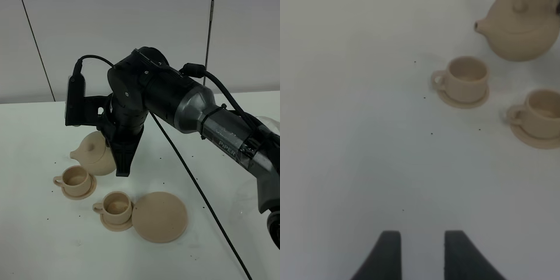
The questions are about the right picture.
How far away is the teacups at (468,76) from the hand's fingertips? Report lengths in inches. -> I'd put it at 9 in.
